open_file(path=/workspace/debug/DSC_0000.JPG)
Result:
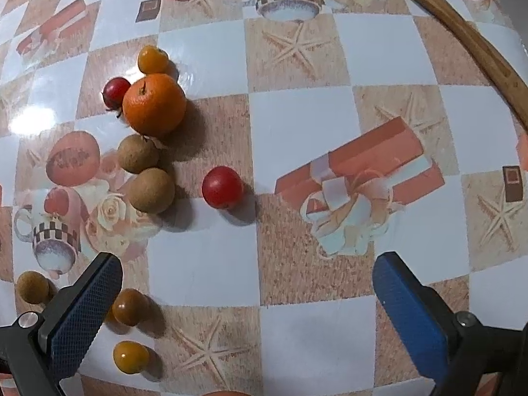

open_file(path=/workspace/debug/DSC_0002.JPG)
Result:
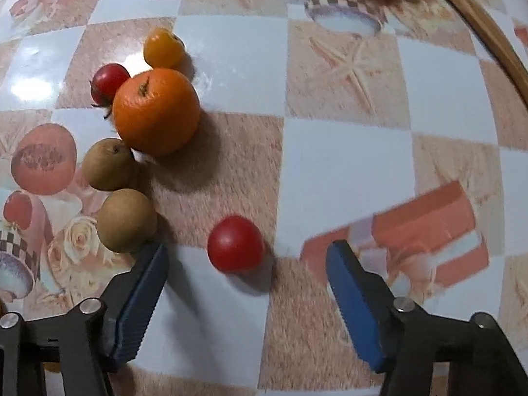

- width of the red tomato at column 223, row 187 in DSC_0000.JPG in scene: 2.2 centimeters
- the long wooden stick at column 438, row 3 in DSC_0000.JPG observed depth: 17.1 centimeters
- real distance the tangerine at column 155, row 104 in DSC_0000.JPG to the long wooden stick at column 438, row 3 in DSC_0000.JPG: 22.2 centimeters
